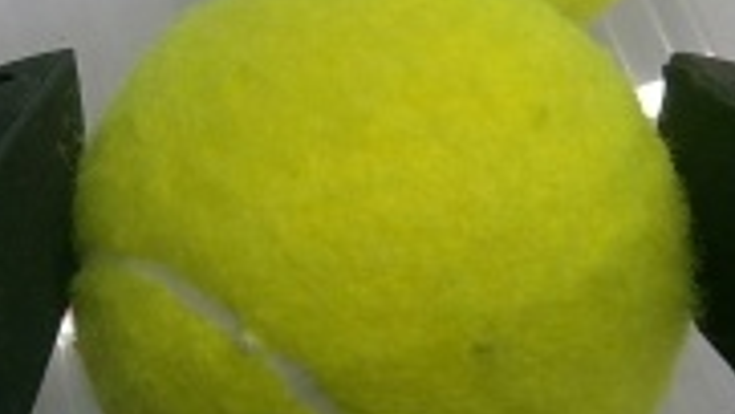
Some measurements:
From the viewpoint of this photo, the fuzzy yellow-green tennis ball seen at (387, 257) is 8 cm away.
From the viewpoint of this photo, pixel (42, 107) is 9 cm away.
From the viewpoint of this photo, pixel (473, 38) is 9 cm away.
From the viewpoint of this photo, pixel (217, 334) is 8 cm away.
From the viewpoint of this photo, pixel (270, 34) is 9 cm away.
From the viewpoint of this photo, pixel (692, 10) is 19 cm away.
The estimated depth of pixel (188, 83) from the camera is 9 cm.
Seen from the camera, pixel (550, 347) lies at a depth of 9 cm.
